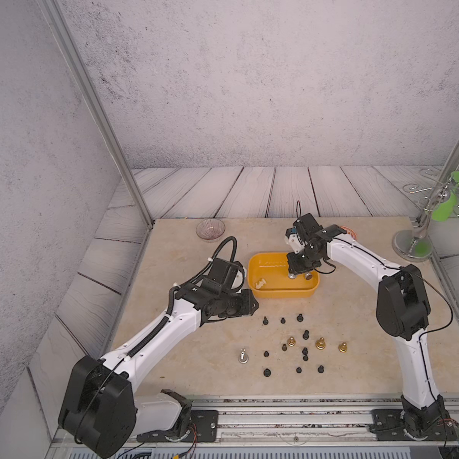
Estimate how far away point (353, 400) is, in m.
0.814
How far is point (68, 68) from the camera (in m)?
0.792
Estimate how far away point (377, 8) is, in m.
0.729
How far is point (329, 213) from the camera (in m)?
1.259
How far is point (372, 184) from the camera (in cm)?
114.8
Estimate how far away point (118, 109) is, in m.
0.910
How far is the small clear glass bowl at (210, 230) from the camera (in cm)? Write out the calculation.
True span ≈ 11.8 cm
Endpoints: (196, 230), (225, 230)
Span in the image = 225 - 196 = 29 px
Focal length ≈ 290 px
Depth = focal length · true span / span in the image = 290 · 11.8 / 29 = 118.0 cm
